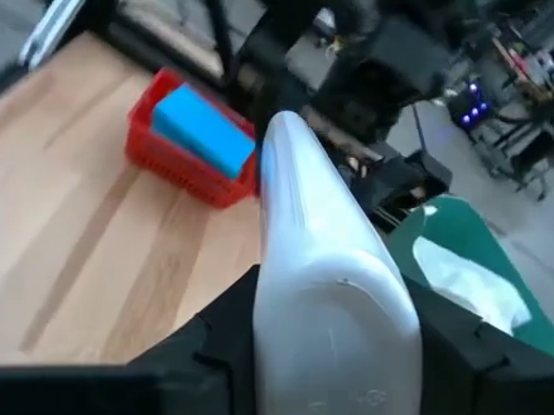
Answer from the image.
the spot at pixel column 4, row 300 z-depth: 12 inches
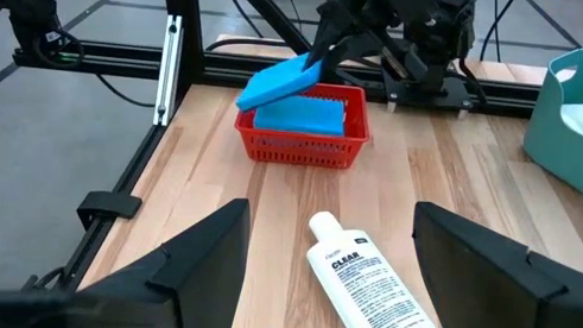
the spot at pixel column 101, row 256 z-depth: 15 inches
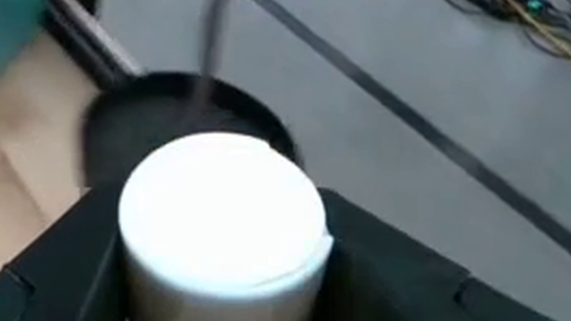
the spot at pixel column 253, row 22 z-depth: 92 inches
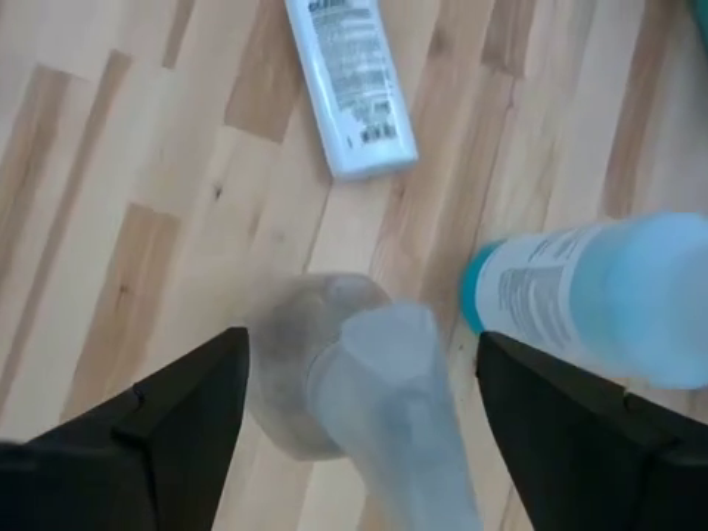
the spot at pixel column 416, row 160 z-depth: 14 inches
